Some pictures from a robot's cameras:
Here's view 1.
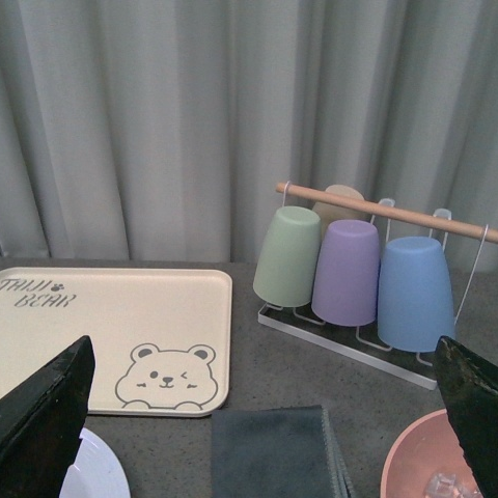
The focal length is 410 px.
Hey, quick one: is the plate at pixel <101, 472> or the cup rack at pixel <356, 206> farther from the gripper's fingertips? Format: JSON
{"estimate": "cup rack"}

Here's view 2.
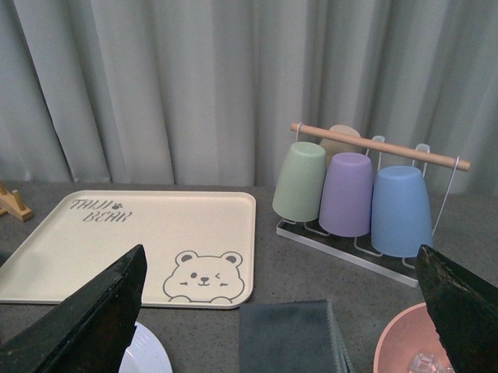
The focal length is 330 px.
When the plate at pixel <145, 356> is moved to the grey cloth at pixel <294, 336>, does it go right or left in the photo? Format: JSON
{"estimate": "right"}

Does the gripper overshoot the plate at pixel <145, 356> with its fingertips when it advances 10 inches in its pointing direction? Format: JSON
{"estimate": true}

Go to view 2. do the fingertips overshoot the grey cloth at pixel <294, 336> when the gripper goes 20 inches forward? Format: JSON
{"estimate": true}

